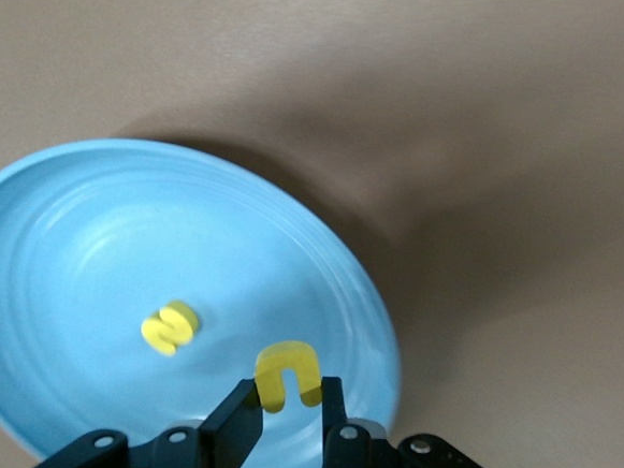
Input: Depth-wise, the blue plate at column 95, row 260 or pixel column 178, row 166: which comes first?
Output: pixel column 178, row 166
Input: what depth is pixel column 236, row 353 at
Report lengths in inches. Leave out the unit.
Output: 7.5
Input: Quick one: depth of pixel column 100, row 248 (inches)? Leave out the unit.
Output: 7.1
Input: Quick sanity check: pixel column 586, row 113 more than 10 inches out from the camera? Yes or no?
Output: no
